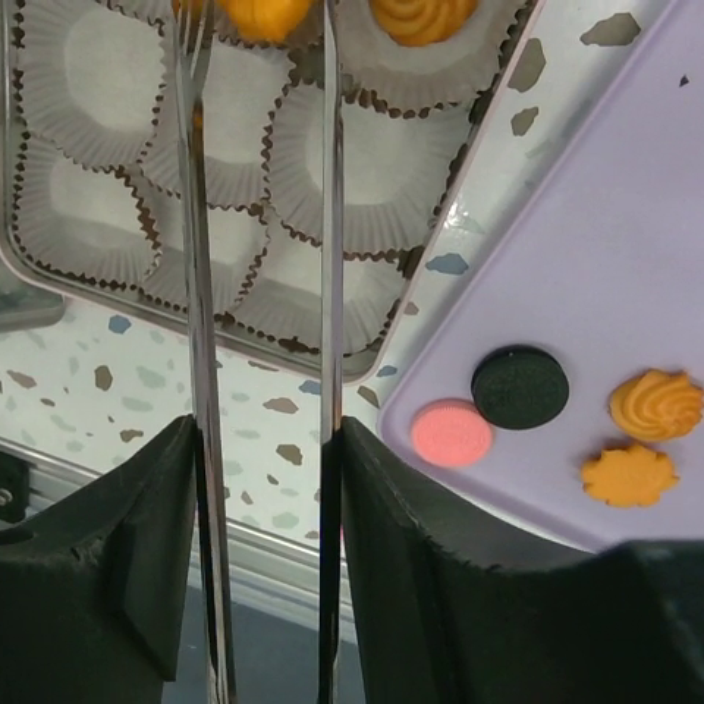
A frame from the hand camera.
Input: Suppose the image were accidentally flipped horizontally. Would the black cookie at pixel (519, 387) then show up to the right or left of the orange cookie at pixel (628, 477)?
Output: right
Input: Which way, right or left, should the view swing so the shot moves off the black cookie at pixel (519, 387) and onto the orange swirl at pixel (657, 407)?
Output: right
